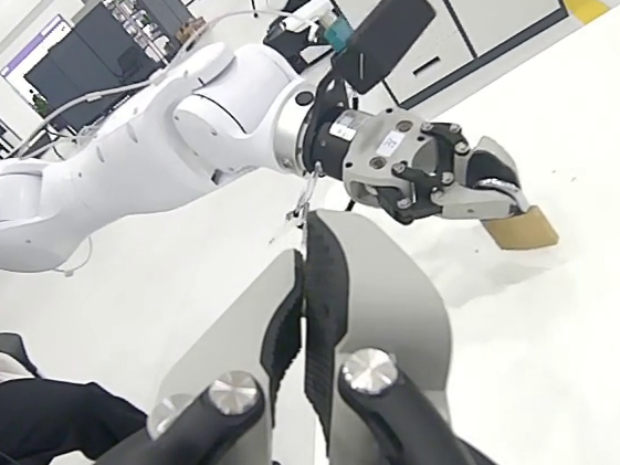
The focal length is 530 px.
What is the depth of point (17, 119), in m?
5.042
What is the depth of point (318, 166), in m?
0.411
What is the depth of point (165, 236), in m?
3.110
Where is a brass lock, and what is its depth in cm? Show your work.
Position in the image: (526, 230)
Opposite edges: (494, 241), (550, 224)
Size in pixels = √((550 - 494)² + (241 - 224)²) = 59 px
Actual size ≈ 4.2 cm
Depth = focal length × actual size / size in pixels = 530 × 4.2 / 59 = 37.7 cm
